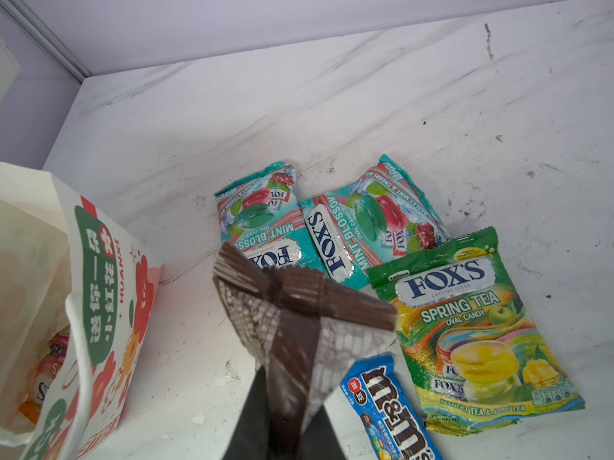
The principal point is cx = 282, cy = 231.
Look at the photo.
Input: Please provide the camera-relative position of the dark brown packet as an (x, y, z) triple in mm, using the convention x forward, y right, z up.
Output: (76, 4, -23)
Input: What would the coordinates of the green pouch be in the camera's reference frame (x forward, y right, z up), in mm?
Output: (250, 176, -94)
